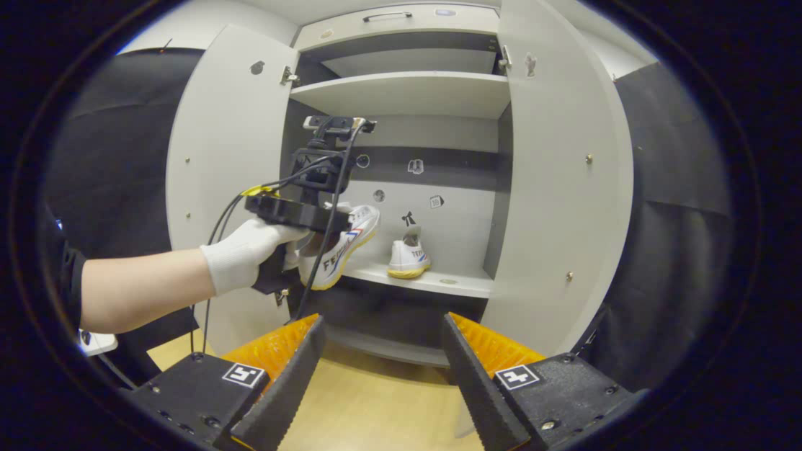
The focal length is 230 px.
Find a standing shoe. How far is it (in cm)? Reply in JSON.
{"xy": [409, 258], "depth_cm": 43.5}
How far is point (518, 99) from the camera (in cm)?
25.1
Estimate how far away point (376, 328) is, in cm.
54.0
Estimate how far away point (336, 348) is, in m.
0.582
